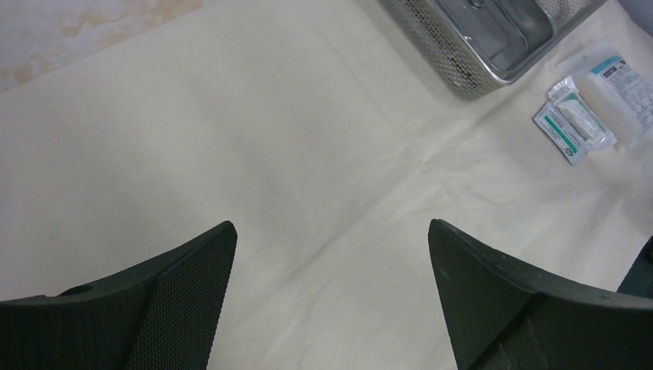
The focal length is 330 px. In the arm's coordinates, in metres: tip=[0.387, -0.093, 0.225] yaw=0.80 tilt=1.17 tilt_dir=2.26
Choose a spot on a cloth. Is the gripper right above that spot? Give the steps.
Cloth: at (268, 117)
Going straight down, the gripper lands at: (282, 258)
Error right in the image ≈ -0.023 m
Error up in the image ≈ 0.152 m
Image right, in the arm's axes = (cos(yaw), sin(yaw)) = (cos(0.80), sin(0.80)) = (0.697, 0.717)
Image up, in the arm's axes = (-sin(yaw), cos(yaw)) = (-0.717, 0.697)
Move = error right × image right + error up × image up = -0.023 × (0.697, 0.717) + 0.152 × (-0.717, 0.697) = (-0.125, 0.089) m
Target = tip + move = (0.387, -0.093) + (-0.125, 0.089) = (0.262, -0.004) m
Distance to move = √((-0.125)² + 0.089²) = 0.153 m
Lined up (within 0.02 m)? 0.153 ≥ 0.02, so no
